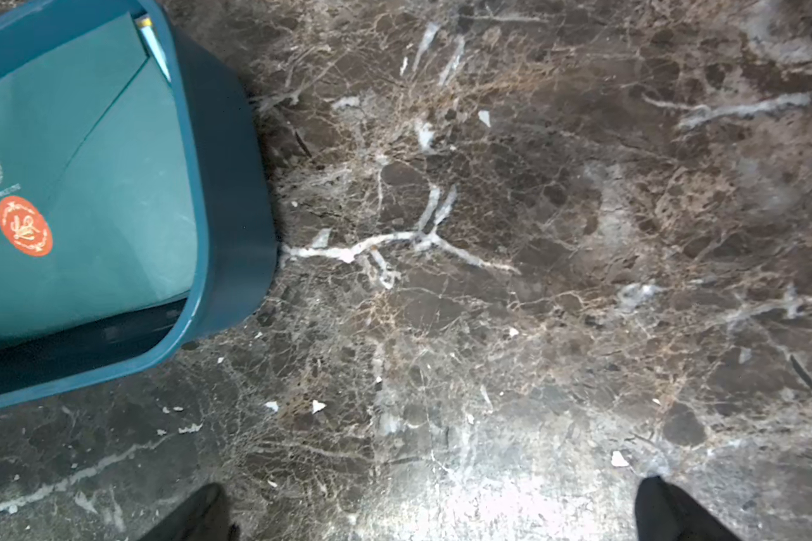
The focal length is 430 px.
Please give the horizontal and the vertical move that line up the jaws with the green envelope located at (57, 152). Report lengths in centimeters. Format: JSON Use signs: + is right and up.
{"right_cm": -17.4, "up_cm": 4.1}
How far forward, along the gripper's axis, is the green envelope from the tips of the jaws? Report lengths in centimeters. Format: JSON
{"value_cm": 13.0}
